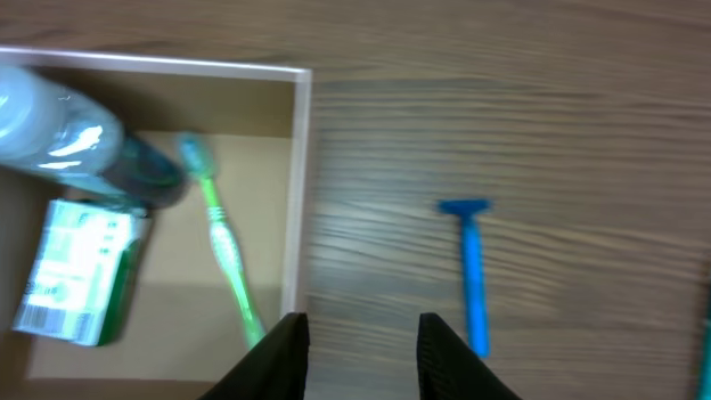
Question: How far back from the lens is the spot at pixel (199, 127)?
(a) 10.5 cm
(b) 44.9 cm
(c) 17.0 cm
(d) 27.7 cm
Answer: (d) 27.7 cm

Question: If you stretched a string from the spot at pixel (627, 377) straight to the spot at pixel (31, 343), how long would it be?
(a) 85.7 cm
(b) 30.0 cm
(c) 60.4 cm
(d) 42.5 cm
Answer: (d) 42.5 cm

Question: Report the point-to-point distance between the spot at pixel (511, 119) and the spot at pixel (199, 127).
(a) 25.0 cm
(b) 15.5 cm
(c) 40.5 cm
Answer: (a) 25.0 cm

Question: From the camera, how far is the spot at pixel (491, 343)?
(a) 27.4 cm
(b) 272.1 cm
(c) 58.8 cm
(d) 126.5 cm
Answer: (a) 27.4 cm

Question: How far off is the spot at pixel (605, 349) from whoever took this picture?
(a) 27.8 cm
(b) 19.4 cm
Answer: (a) 27.8 cm

Question: If I'm looking through this camera, how far away is the spot at pixel (511, 119)?
(a) 31.0 cm
(b) 15.9 cm
(c) 119.0 cm
(d) 60.8 cm
Answer: (a) 31.0 cm

Question: Range to the spot at pixel (31, 343)?
(a) 13.4 cm
(b) 3.9 cm
(c) 24.8 cm
(d) 7.2 cm
Answer: (c) 24.8 cm

